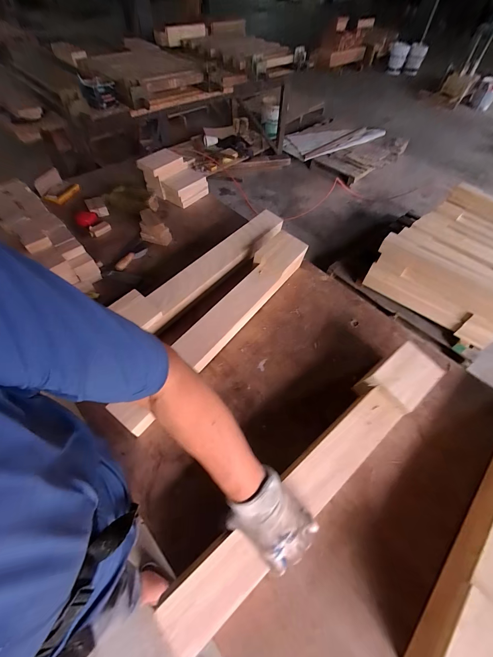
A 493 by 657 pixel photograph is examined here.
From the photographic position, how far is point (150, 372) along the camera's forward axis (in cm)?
29.7

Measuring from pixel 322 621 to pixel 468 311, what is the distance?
1.66 m

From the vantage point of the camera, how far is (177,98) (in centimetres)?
193.0

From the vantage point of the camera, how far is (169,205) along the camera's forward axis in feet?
3.89

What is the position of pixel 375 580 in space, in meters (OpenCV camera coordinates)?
(0.241, 0.471, 0.513)

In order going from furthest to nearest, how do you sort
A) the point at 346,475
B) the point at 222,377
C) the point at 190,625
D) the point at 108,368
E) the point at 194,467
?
the point at 222,377 → the point at 194,467 → the point at 346,475 → the point at 190,625 → the point at 108,368

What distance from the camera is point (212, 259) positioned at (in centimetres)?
87.8

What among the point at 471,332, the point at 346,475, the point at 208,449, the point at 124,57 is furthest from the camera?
the point at 124,57

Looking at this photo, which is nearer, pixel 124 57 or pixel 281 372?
pixel 281 372

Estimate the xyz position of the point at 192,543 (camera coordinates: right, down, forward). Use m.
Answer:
(-0.105, 0.419, 0.534)

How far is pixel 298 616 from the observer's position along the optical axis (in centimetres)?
47.8

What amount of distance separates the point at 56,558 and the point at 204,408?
19.5 cm

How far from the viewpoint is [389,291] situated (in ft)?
5.76

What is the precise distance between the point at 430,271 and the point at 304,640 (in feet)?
5.47

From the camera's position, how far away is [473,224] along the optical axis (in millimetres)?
2022

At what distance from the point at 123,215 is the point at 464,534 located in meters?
1.41

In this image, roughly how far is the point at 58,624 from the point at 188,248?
971mm

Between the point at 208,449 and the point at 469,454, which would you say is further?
the point at 469,454

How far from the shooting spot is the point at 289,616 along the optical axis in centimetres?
47.6

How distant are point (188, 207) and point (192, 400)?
3.468 ft

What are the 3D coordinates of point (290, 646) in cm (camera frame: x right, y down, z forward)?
(7.3, 52.9, 45.6)

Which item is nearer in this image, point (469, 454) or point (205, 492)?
point (205, 492)

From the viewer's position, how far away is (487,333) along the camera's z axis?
5.046ft
